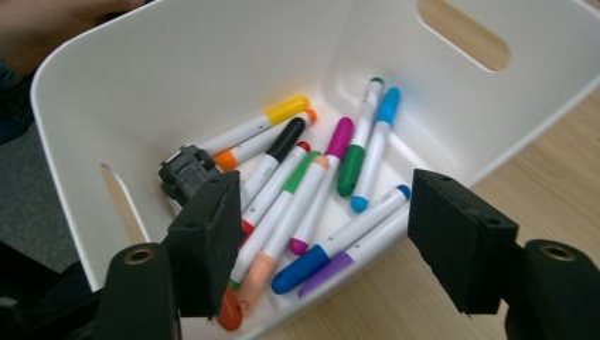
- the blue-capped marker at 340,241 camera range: 23.7 cm
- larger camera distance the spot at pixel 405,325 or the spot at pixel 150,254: the spot at pixel 405,325
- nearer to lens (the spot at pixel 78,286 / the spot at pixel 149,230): the spot at pixel 149,230
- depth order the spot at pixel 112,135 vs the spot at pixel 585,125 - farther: the spot at pixel 585,125
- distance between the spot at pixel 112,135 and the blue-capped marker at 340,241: 17.7 cm
